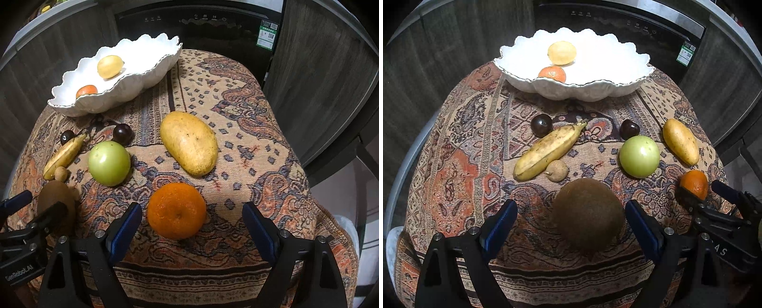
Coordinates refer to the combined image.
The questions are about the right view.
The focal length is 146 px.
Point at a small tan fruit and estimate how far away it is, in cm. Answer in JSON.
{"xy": [557, 167], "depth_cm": 14.7}
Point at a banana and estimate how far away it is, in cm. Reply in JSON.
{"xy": [546, 150], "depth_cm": 15.0}
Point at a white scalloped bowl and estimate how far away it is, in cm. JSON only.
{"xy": [584, 91], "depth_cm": 15.9}
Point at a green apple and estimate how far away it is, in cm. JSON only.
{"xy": [639, 156], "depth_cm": 13.8}
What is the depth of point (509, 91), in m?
0.228
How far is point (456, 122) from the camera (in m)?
0.196
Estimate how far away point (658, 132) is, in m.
0.198
